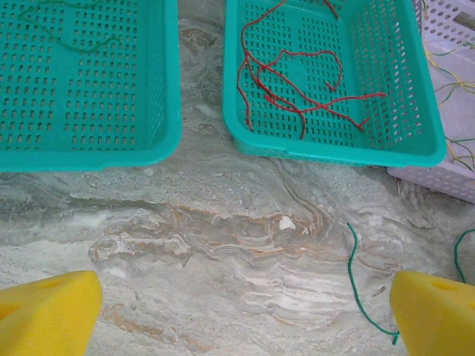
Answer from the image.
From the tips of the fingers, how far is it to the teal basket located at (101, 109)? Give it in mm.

329 mm

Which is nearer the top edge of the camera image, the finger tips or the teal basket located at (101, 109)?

the teal basket located at (101, 109)

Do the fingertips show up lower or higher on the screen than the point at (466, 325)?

higher

